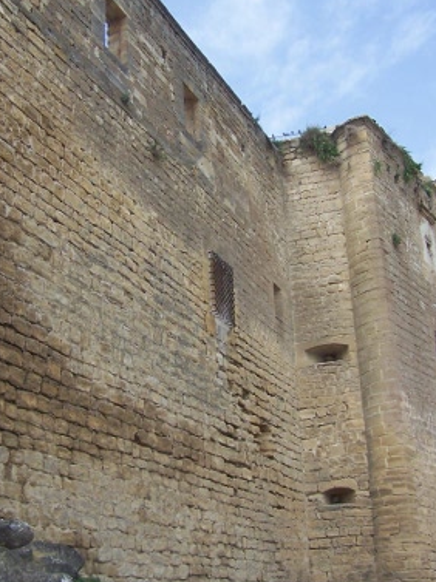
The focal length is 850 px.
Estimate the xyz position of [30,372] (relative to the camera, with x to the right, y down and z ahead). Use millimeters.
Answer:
(-1519, 662, 6826)

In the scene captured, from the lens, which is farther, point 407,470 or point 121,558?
point 407,470

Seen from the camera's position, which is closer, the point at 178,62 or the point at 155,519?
the point at 155,519

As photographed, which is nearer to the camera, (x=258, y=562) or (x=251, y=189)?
(x=258, y=562)

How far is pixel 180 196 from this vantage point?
1028 cm

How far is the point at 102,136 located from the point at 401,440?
19.9ft

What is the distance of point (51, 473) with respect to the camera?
22.4 ft

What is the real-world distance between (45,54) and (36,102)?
608 mm

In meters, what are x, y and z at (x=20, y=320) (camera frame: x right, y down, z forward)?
(-1.60, 0.24, 6.86)

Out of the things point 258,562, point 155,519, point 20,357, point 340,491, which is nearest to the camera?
point 20,357

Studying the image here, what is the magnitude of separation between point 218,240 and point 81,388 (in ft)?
13.6

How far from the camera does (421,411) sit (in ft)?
41.6

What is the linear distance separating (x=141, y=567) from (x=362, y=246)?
22.7ft

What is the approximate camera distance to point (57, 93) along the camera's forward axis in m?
8.14

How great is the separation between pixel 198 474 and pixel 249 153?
18.4 feet

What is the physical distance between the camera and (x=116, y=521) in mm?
7526

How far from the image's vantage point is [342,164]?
13.9m

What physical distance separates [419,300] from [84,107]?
732 centimetres

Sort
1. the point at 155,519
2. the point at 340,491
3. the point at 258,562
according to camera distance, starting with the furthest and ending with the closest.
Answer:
the point at 340,491, the point at 258,562, the point at 155,519

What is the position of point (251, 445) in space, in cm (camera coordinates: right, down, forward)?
(42, 194, 1069)

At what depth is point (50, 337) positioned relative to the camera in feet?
23.6

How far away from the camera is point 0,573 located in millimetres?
5131

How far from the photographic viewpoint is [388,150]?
14.5 m
